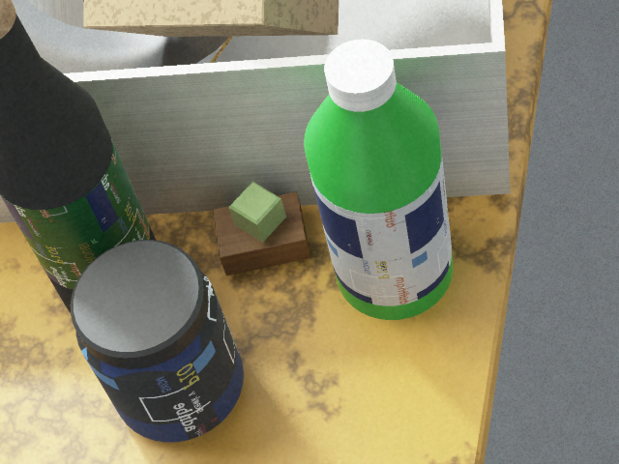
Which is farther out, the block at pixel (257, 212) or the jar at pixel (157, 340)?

I think the block.

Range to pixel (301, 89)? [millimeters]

Somewhere near 674 millimetres.

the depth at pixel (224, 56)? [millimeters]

Maybe 825 millimetres.

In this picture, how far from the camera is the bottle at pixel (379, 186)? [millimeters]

Looks like 613 millimetres.

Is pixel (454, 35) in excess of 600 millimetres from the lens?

yes

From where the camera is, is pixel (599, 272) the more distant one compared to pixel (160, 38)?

yes

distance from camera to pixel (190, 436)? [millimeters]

I'd say 683 millimetres.

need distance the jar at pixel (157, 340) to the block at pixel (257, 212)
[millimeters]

~122 millimetres

